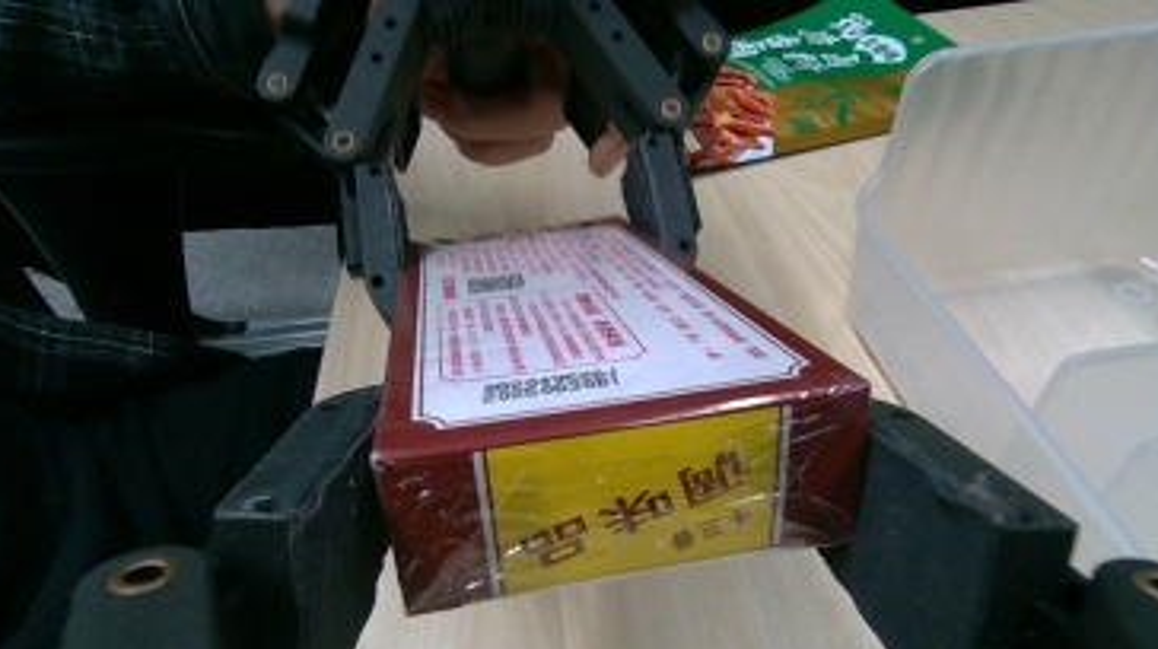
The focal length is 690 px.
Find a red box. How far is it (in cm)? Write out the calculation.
Position in the image: (618, 437)
Opposite edges: (375, 438), (830, 361)
Apparent size = √((830 − 375)² + (438 − 361)²) = 461 px
Physical size ≈ 5.4 cm
Distance = focal length × physical size / apparent size = 690 × 5.4 / 461 = 8.1 cm
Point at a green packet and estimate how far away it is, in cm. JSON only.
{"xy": [806, 87], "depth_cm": 40.3}
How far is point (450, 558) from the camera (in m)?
0.078
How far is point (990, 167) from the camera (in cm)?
24.7
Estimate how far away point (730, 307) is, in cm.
10.2
